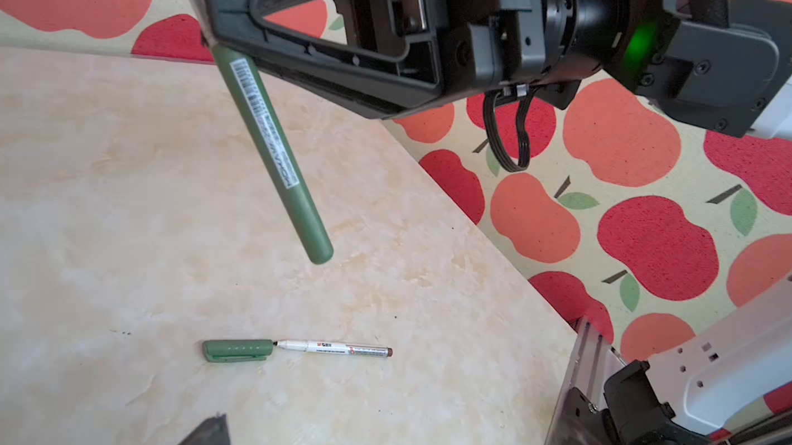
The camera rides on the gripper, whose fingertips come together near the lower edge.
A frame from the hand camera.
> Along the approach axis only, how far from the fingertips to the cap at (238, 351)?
18.5 centimeters.
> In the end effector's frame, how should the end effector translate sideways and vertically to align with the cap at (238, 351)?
Left by 12.8 centimeters, down by 15.5 centimeters.
